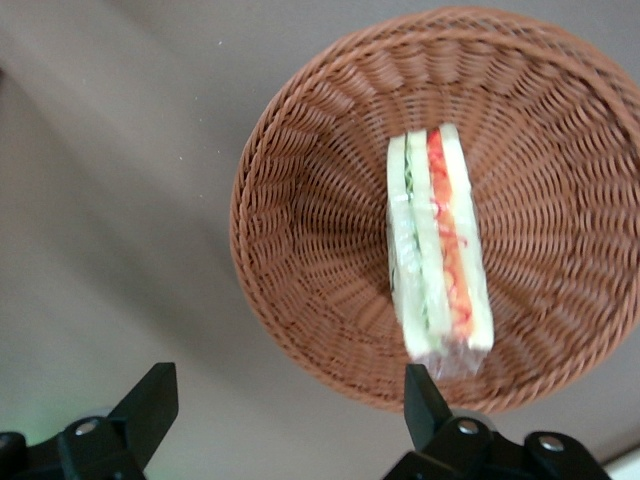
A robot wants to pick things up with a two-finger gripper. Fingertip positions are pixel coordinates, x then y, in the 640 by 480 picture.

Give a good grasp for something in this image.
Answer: [[375, 273], [509, 266]]

